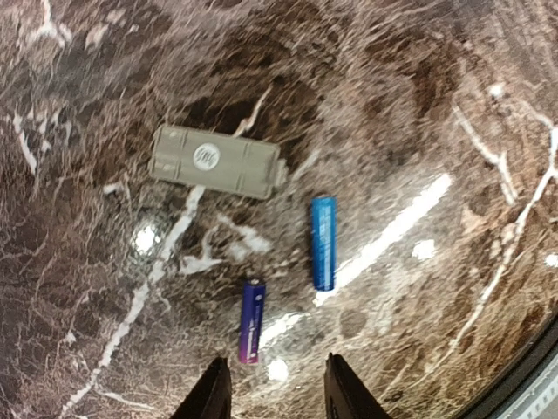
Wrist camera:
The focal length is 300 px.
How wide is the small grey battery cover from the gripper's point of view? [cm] 2.4 centimeters.
